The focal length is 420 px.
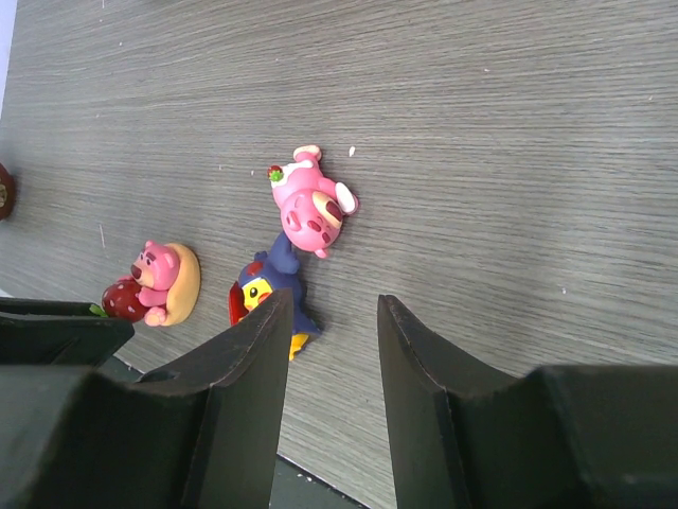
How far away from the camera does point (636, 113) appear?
0.166 m

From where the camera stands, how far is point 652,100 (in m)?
0.164

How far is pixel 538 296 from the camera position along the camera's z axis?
7.14 inches

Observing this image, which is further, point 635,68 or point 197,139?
point 197,139

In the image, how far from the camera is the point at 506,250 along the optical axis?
19.0cm

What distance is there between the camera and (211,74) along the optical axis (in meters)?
0.317

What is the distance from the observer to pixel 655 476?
0.096 feet

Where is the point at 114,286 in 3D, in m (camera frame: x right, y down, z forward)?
(-0.159, 0.023, 0.289)

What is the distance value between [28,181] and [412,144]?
1.642 feet

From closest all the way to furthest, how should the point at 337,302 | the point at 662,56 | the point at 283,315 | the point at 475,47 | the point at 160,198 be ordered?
the point at 283,315 → the point at 662,56 → the point at 475,47 → the point at 337,302 → the point at 160,198

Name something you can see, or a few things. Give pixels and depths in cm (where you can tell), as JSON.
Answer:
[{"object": "strawberry", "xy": [125, 301], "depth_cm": 28.2}, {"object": "red-yellow-purple toy", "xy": [267, 290]}, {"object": "pink toy", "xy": [313, 208], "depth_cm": 21.6}]

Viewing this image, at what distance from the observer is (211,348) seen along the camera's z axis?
9.2 cm

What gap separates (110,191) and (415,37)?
0.311 meters

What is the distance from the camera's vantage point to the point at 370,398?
0.733ft

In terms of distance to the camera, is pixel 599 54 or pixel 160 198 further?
pixel 160 198

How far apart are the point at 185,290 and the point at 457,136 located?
0.209m

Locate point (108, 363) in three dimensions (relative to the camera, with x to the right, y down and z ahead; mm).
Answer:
(-207, 97, 368)

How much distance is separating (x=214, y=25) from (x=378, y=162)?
7.68 inches
